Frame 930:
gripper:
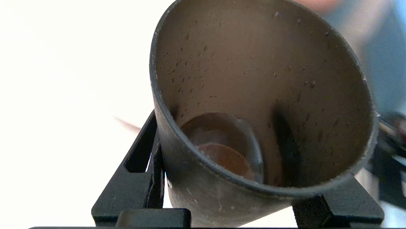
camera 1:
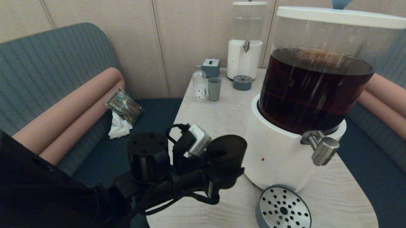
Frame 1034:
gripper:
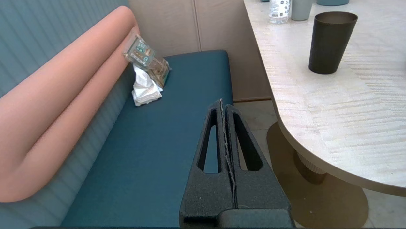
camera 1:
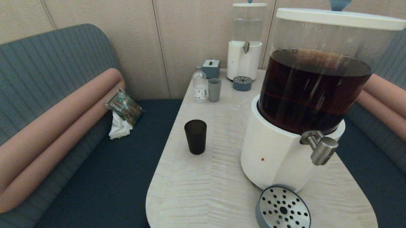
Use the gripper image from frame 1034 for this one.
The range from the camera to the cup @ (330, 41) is 17.3 inches.
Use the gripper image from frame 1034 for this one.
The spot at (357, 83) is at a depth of 17.7 inches.
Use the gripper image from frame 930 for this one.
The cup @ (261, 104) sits 6.0 inches from the camera.
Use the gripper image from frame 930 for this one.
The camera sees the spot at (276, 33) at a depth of 4.8 inches.
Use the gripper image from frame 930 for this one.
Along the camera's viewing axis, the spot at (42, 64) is 14.7 inches out.
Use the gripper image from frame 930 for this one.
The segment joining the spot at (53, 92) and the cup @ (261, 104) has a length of 13.2 inches.
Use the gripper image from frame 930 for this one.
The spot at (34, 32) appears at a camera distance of 16.8 inches.
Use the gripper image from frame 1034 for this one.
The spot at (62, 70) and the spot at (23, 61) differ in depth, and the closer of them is the spot at (23, 61).
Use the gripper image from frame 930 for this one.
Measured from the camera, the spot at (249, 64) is 5.6 inches away.
